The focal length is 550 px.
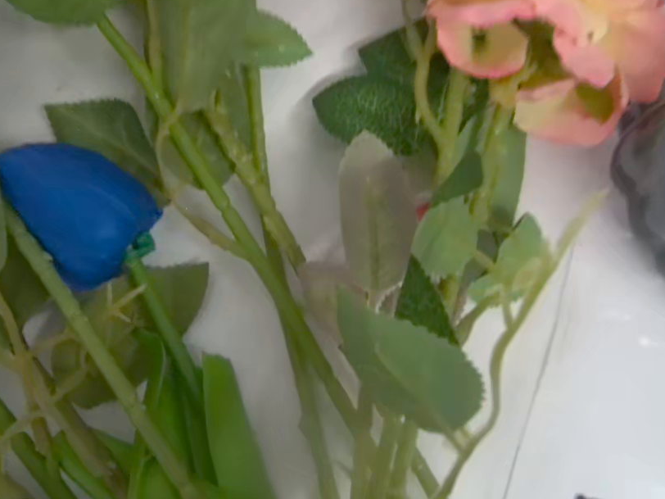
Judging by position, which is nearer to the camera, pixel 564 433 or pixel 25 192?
pixel 25 192

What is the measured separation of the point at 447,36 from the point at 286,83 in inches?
2.53

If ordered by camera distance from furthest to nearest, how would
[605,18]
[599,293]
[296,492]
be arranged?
[599,293], [296,492], [605,18]

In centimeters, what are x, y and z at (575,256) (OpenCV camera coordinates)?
(7.8, 0.2, 18.4)

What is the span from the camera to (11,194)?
0.465 ft

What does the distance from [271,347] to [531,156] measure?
106 millimetres

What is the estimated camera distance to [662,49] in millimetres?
145

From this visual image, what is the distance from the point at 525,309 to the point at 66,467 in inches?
5.38

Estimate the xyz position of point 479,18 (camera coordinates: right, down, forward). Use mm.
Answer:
(36, -54, 136)

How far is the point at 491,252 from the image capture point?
0.157 m

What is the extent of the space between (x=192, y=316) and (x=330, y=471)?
5.8 centimetres

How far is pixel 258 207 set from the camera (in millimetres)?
170

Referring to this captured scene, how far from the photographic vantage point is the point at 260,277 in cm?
16.6

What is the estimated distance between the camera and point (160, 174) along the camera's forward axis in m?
0.159

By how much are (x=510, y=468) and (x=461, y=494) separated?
0.054 feet

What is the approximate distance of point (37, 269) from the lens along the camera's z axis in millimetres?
144

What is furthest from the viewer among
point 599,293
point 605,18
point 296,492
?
point 599,293

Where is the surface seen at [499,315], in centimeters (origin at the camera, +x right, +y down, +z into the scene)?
(5.2, 1.9, 17.7)

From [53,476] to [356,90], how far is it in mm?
130

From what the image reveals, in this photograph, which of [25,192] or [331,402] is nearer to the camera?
[25,192]

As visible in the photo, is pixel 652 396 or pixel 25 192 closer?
pixel 25 192

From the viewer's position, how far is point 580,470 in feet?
0.555

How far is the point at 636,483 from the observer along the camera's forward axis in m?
0.170
